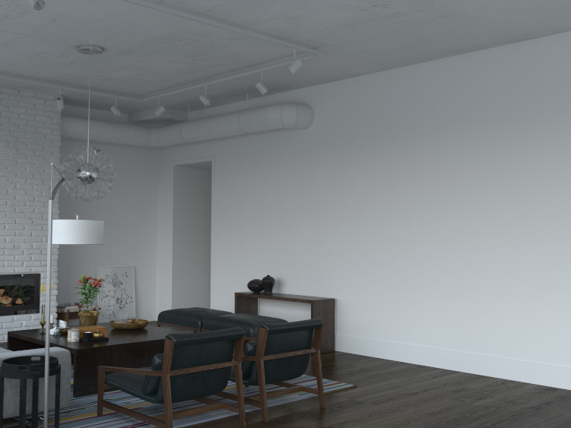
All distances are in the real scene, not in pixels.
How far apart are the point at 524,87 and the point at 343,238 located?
104 inches

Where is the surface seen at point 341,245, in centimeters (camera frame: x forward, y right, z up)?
(803, 66, -37)

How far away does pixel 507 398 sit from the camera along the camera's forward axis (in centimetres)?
577

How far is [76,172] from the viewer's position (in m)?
6.37

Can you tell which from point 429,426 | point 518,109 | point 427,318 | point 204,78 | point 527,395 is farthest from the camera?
point 204,78

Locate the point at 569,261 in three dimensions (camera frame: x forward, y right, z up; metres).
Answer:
(6.19, 2.54, -0.42)

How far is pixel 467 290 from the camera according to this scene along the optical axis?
6875mm

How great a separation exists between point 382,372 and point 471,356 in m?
0.90

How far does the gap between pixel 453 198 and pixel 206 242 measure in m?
4.93

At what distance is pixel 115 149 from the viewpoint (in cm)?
1015

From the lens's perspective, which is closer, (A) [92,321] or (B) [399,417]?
(B) [399,417]

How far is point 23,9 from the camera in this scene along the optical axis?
5509mm

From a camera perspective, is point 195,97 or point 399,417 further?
point 195,97

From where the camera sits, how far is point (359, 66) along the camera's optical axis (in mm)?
7465

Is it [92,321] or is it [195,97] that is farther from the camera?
[195,97]

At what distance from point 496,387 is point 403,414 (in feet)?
4.69

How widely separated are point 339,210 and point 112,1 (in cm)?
378

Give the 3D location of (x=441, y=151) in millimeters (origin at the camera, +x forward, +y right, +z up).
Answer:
(7120, 1625, 653)

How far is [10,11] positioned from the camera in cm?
556

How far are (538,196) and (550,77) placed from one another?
1.10 metres

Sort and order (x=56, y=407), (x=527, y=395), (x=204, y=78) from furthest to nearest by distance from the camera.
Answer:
(x=204, y=78), (x=527, y=395), (x=56, y=407)

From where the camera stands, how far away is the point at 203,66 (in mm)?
7427

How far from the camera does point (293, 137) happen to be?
8.62 meters
